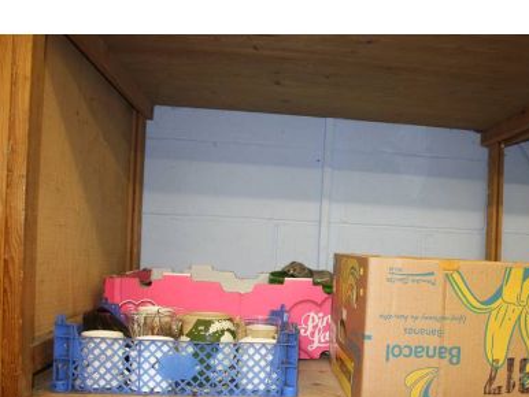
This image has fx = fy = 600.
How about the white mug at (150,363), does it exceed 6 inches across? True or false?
false
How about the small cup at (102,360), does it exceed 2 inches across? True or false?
true
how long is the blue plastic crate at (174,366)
~15.7 inches
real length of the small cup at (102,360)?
~3.9 inches
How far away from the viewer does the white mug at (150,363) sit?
~38.6 inches
